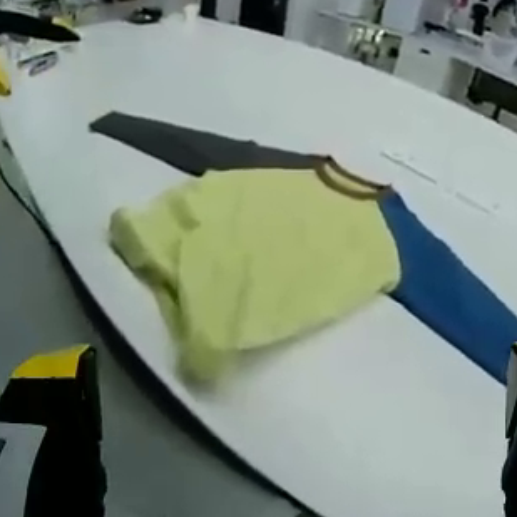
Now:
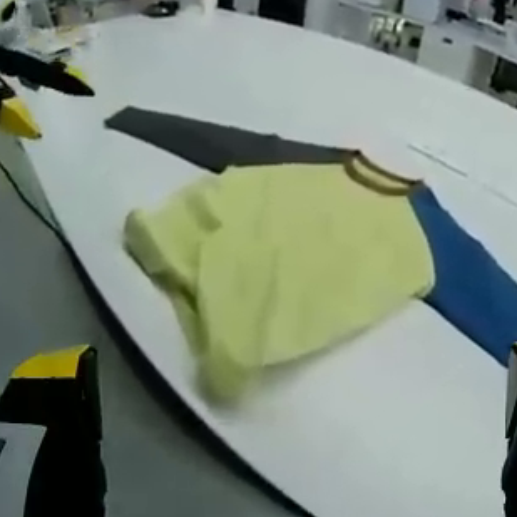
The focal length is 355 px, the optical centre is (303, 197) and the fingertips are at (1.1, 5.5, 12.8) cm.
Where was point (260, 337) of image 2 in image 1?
[236, 326]
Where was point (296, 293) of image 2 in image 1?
[270, 287]
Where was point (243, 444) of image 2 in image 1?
[220, 425]
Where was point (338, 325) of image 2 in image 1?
[309, 316]
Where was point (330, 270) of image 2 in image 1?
[301, 266]
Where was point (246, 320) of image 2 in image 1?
[224, 311]
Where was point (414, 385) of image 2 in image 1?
[381, 375]
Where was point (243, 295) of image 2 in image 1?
[220, 288]
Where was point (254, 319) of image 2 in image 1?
[231, 310]
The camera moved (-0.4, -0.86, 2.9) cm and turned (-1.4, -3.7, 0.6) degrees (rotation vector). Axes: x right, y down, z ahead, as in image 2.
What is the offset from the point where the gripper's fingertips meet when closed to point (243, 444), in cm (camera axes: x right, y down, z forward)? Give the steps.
Same point in image 1: (220, 425)
Lens distortion: too large to triangulate
Estimated depth ≈ 23.5 cm
Right of the camera ≈ -4.9 cm
Down from the camera ≈ 20.1 cm
From the fingertips = (right, down, depth) − fingertips = (-4.9, 20.1, 23.5) − (1.1, 5.5, 12.8) = (-6.0, 14.6, 10.7) cm
Between the fingers? no
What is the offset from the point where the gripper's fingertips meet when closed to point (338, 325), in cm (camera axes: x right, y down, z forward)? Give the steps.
Same point in image 1: (309, 316)
Lens distortion: too large to triangulate
Estimated depth ≈ 31.8 cm
Right of the camera ≈ 3.3 cm
Down from the camera ≈ 12.0 cm
From the fingertips = (right, down, depth) − fingertips = (3.3, 12.0, 31.8) − (1.1, 5.5, 12.8) = (2.2, 6.5, 19.0) cm
Between the fingers? no
